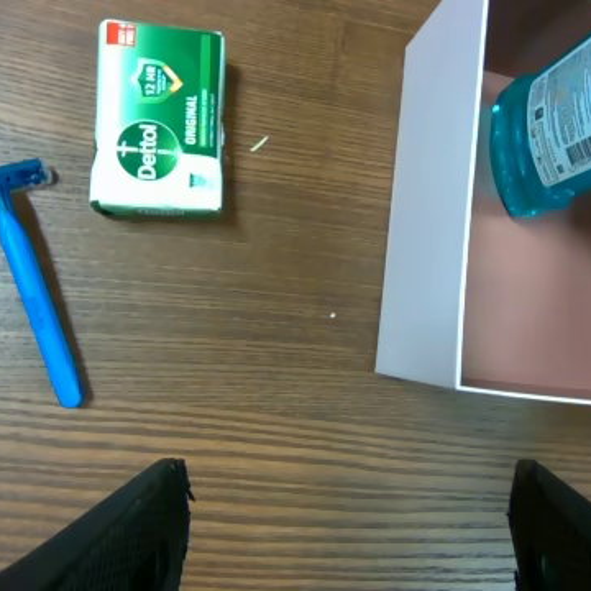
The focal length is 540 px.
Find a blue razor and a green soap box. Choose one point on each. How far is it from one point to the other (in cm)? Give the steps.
Blue razor: at (32, 286), depth: about 23.2 cm
Green soap box: at (158, 119), depth: about 24.0 cm
Difference across the image: about 9.2 cm
Depth difference = 24.0 - 23.2 = 0.8 cm
Straight-line distance = sqrt(difference across the image^2 + depth difference^2) = sqrt(9.2^2 + 0.8^2) = 9.2 cm
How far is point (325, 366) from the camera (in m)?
0.282
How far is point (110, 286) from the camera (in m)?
0.256
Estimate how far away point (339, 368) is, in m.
0.284
